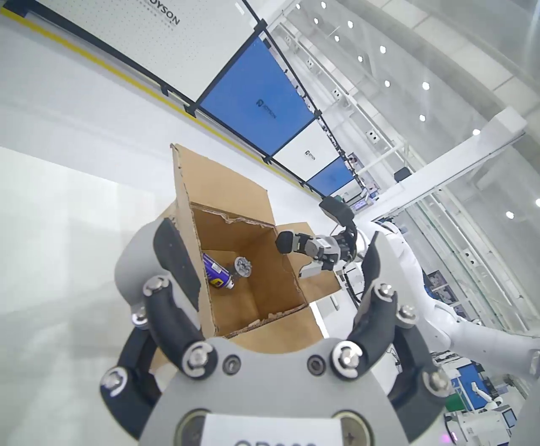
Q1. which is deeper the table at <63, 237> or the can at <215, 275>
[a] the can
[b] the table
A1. a

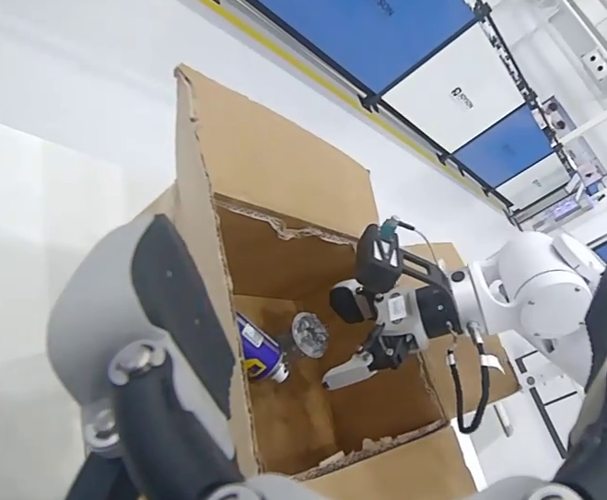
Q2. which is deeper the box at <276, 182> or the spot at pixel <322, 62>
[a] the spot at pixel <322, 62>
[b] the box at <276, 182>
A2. a

